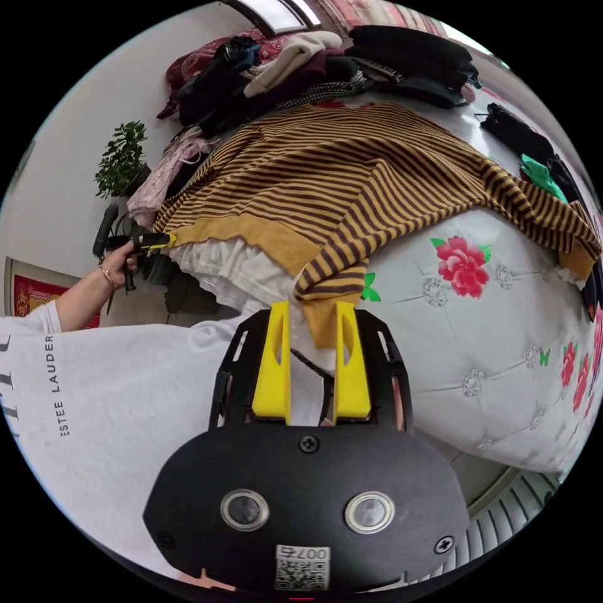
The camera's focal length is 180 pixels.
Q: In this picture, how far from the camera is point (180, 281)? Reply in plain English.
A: The camera sees point (180, 281) at a depth of 94.4 centimeters.
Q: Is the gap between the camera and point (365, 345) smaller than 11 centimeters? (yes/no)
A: yes
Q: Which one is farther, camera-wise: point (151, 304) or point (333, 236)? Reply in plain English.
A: Depth comparison of point (151, 304) and point (333, 236): the farther is point (151, 304).
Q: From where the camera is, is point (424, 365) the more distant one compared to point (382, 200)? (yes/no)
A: no
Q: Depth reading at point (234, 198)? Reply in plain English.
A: Relative to the camera, point (234, 198) sits at a depth of 26.7 centimeters.
